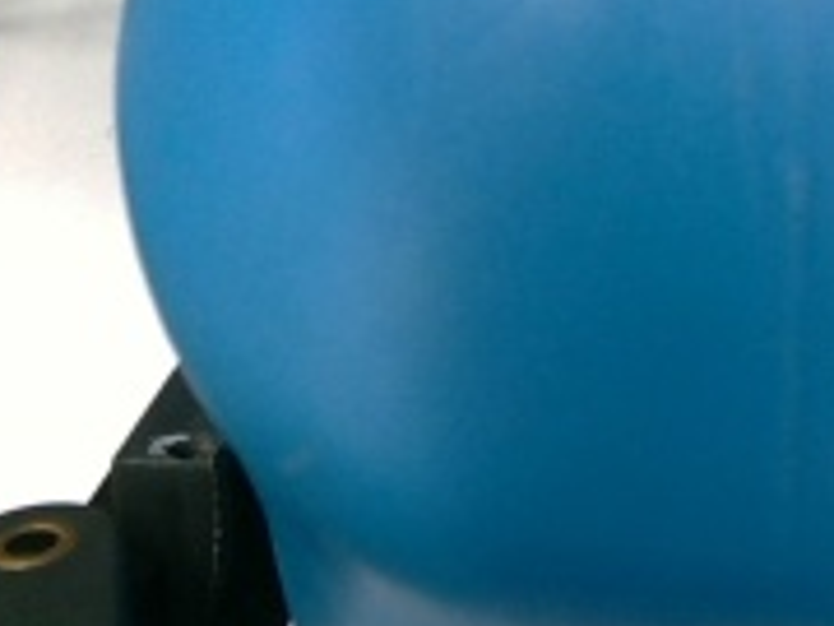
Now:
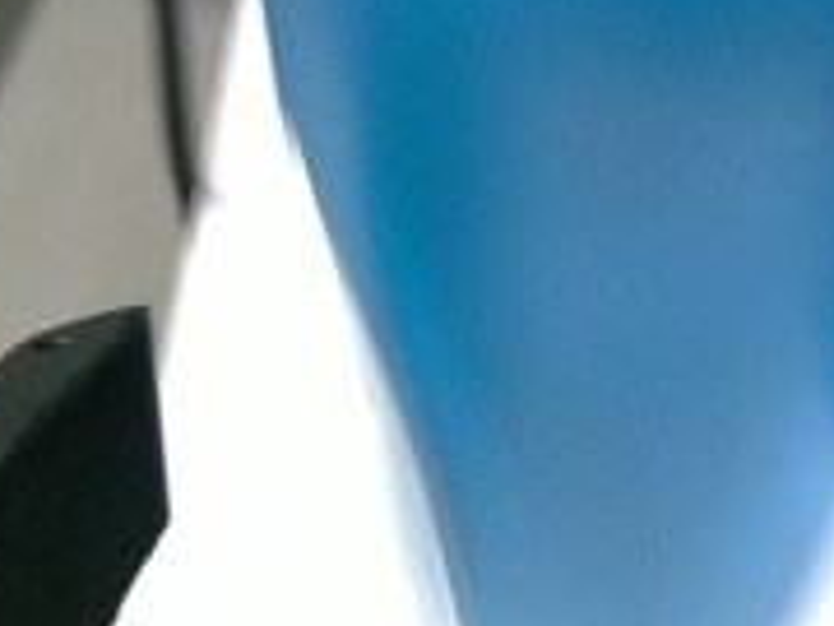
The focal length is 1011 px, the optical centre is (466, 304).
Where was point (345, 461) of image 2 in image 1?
[116, 249]
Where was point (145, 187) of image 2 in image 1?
out of view
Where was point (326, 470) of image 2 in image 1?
[96, 261]
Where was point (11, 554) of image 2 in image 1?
on the gripper
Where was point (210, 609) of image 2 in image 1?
out of view
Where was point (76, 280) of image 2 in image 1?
out of view
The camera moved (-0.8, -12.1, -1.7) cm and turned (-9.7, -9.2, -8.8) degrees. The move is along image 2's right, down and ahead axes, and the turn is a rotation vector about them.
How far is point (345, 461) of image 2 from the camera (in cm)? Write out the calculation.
Same point in image 1: (116, 249)
Lens distortion: small
With the camera's turn undone = (116, 249) rotated by (9.7, 9.2, 8.8) degrees = (308, 40)
Shift in y = 40 − 461 = -421 px
Pixels from centre = 40 − 304 = -264 px
Depth = (focal length × move down − pixels from centre × move ahead) / shift = (1011 × (-12.1) − (-264) × (-1.7)) / (-421) = (-12233.1 − 448.8) / (-421) = -12681.9 / (-421) = 30.1 cm
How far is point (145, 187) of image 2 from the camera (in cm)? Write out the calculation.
Same point in image 1: out of view, so can't triangulate
Estimated depth ≈ 128.9 cm
